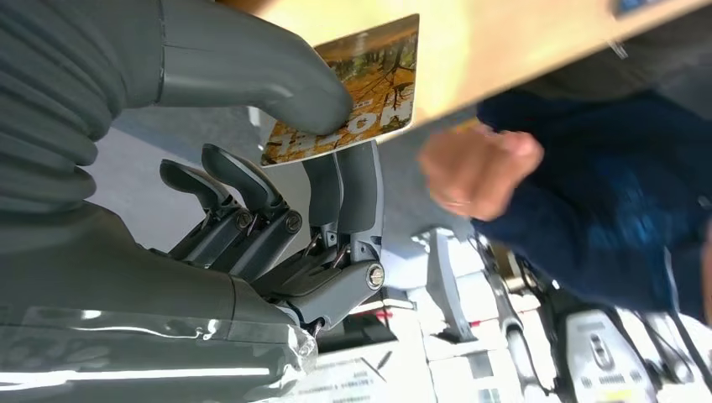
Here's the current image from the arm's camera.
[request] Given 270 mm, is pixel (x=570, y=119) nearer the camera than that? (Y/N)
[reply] N
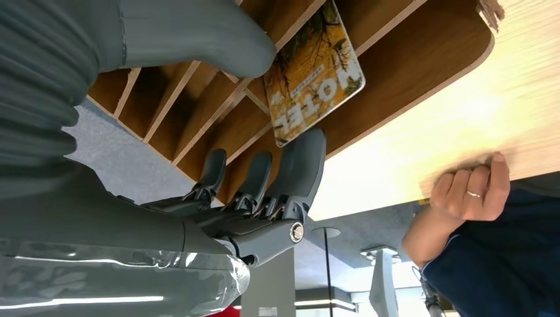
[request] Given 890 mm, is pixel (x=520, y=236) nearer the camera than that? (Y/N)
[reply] Y
